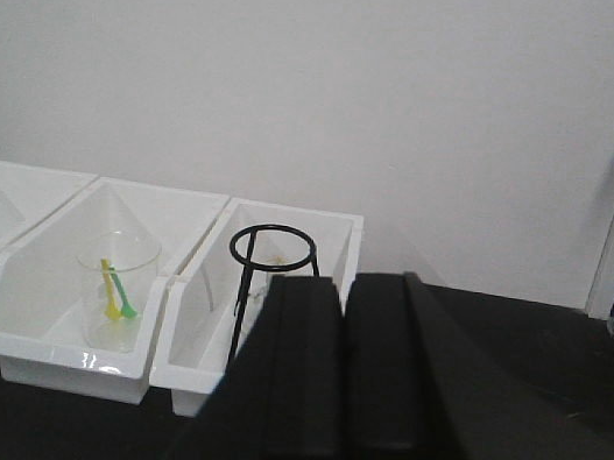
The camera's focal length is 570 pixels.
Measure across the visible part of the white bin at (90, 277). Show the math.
True span: about 23.8 cm
Endpoints: (44, 385), (131, 182)
Span in the image = sqrt((131 - 44)^2 + (385 - 182)^2) = 221 px
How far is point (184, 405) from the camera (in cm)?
50.4
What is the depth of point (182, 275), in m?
0.510
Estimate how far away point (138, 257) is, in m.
0.681
